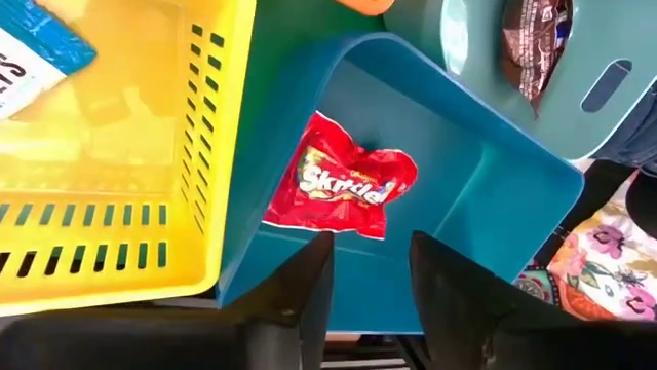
> Relative to the point at (130, 31), how far back does the point at (526, 139) sit?
2.8 centimetres
> From the camera, how far is the point at (32, 43)?
11.2 centimetres
> What's the camera's distance to the point at (151, 28)?
12.9 centimetres
